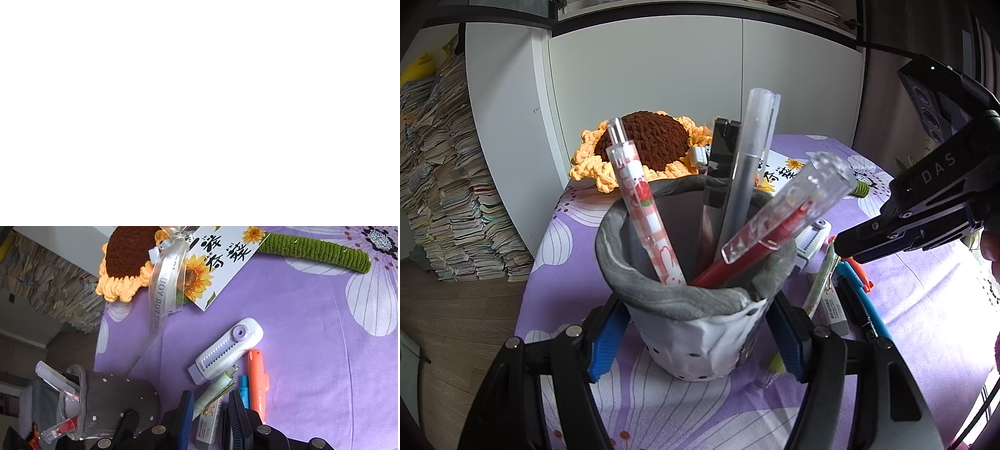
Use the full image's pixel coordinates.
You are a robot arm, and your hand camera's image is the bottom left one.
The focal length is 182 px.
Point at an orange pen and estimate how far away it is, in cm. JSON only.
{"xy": [258, 380], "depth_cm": 14.3}
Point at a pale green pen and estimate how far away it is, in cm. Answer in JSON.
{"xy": [213, 394], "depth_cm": 15.8}
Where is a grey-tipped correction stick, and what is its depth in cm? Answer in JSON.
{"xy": [206, 431], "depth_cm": 15.4}
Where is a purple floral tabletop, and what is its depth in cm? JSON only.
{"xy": [346, 382], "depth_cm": 11.8}
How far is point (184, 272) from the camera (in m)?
0.18
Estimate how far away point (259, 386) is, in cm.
14.1
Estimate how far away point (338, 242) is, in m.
0.14
